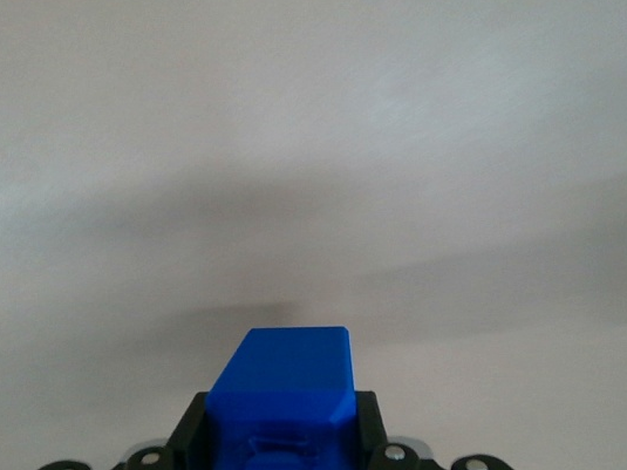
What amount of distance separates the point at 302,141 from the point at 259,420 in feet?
0.55

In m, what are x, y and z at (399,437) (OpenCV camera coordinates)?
(0.052, 0.124, 0.270)

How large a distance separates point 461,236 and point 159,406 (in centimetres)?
22.0

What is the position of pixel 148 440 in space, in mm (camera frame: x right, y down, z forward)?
(-110, 137, 296)

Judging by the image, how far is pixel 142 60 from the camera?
254 millimetres

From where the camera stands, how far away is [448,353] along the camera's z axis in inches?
11.07

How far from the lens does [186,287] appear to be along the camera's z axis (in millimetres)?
277

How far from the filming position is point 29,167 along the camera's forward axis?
0.27 meters

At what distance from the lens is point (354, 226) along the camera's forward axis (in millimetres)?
268

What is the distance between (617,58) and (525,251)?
0.12 meters

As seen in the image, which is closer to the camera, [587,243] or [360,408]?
[360,408]

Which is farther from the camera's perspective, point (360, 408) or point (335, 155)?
point (335, 155)

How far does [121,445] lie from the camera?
29.7cm

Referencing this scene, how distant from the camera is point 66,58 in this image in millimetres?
255

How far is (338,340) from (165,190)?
14.5 cm

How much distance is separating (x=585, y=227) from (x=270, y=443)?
229mm

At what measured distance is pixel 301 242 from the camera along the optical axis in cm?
27.1

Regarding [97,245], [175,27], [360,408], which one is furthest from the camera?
[97,245]

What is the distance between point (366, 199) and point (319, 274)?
53mm

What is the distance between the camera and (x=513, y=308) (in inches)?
10.84

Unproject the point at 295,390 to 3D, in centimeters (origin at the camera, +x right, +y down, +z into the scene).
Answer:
(-0.6, 4.9, 14.1)

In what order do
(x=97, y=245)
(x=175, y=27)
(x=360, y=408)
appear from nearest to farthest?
1. (x=360, y=408)
2. (x=175, y=27)
3. (x=97, y=245)

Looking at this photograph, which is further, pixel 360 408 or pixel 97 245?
pixel 97 245
